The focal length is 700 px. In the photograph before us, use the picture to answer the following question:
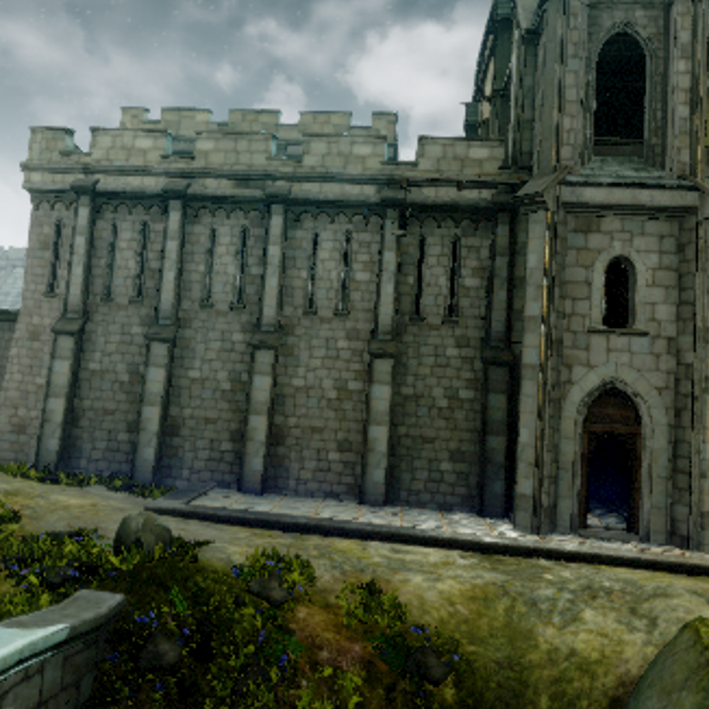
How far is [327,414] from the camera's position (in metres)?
20.5

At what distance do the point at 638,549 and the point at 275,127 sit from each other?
24.9 meters

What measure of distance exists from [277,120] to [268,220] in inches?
580

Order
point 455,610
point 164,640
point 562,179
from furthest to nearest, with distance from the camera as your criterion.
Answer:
1. point 562,179
2. point 455,610
3. point 164,640

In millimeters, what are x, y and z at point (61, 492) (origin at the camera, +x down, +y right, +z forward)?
(3413, -7335, 17065)

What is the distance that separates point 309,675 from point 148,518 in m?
3.61

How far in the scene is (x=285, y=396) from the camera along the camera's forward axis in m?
20.7

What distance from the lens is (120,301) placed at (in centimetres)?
2121

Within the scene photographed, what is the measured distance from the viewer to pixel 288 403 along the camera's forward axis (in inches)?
813

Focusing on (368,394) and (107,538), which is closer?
(107,538)

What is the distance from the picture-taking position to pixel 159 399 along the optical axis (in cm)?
2026

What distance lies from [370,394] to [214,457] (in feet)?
16.5

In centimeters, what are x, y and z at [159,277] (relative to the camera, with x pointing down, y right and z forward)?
(-240, -602, 2085)

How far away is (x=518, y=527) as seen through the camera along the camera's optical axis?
59.0ft

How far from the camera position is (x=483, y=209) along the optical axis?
20.6 m

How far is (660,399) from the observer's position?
18094 mm

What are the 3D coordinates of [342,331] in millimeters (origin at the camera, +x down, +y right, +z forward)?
(-731, -419, 20794)

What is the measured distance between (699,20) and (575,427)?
36.1 feet

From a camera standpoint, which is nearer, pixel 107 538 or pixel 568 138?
pixel 107 538

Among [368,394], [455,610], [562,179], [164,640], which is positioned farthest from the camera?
[368,394]

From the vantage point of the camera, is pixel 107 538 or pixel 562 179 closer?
pixel 107 538

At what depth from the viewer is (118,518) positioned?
50.4ft

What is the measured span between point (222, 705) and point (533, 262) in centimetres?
1260
